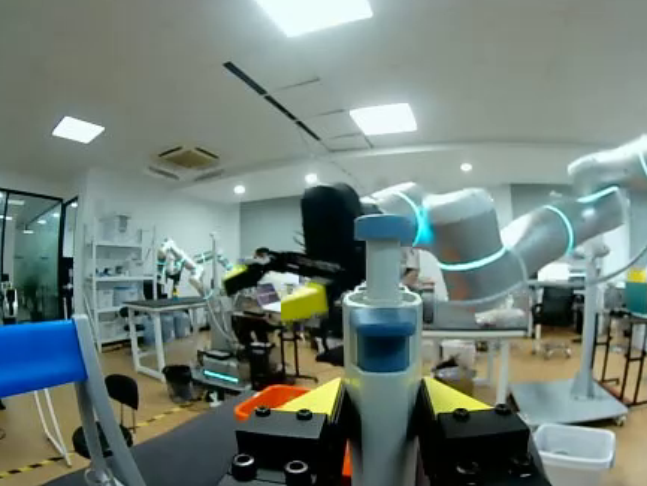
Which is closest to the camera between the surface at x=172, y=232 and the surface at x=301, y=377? the surface at x=301, y=377
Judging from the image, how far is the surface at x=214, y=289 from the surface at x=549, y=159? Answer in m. approx. 4.3 meters
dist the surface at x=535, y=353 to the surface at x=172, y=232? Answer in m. approx. 5.8 meters
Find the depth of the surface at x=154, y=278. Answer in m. approx. 4.6 meters
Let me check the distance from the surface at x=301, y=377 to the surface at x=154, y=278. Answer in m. approx. 3.1 meters
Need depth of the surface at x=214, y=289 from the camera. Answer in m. approx. 3.0 meters
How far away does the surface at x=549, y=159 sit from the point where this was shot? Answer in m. approx. 3.3 meters
